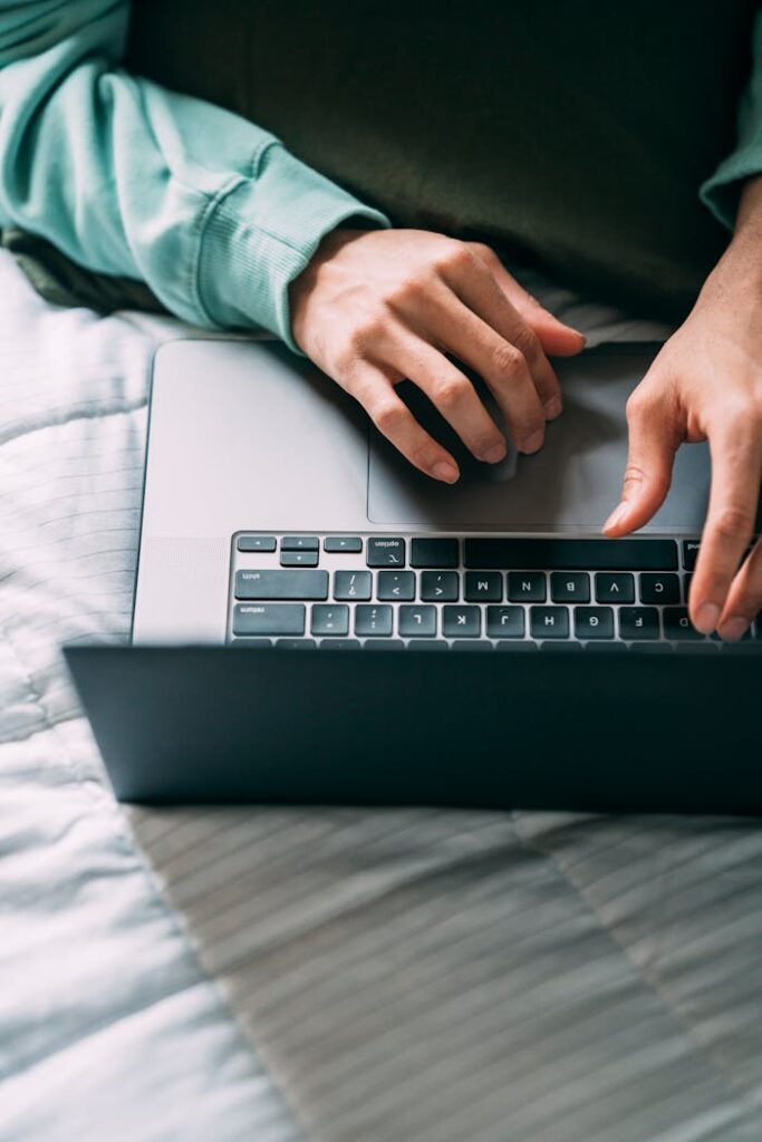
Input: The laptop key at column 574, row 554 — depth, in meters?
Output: About 0.733 meters from the camera.
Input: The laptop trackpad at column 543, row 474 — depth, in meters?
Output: About 0.763 meters from the camera.
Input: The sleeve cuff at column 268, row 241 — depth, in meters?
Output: About 0.795 meters from the camera.
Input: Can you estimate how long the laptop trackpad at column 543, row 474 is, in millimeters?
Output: Estimated 152 millimeters.
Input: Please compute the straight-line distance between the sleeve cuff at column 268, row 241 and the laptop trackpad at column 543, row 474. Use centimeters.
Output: approx 17.1 centimeters
